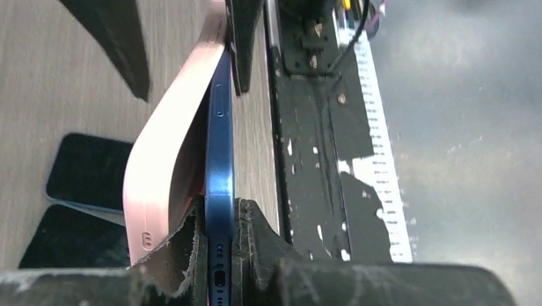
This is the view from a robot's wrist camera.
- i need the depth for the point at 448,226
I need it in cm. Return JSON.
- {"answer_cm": 42.7}
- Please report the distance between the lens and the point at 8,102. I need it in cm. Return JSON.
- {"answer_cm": 35.4}
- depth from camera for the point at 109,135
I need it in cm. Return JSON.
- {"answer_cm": 36.9}
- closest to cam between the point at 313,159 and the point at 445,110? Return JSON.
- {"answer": "point at 313,159"}
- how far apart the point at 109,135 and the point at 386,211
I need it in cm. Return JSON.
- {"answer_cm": 29.9}
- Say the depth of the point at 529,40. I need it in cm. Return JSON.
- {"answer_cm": 57.1}
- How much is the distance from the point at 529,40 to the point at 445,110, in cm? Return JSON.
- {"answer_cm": 20.3}
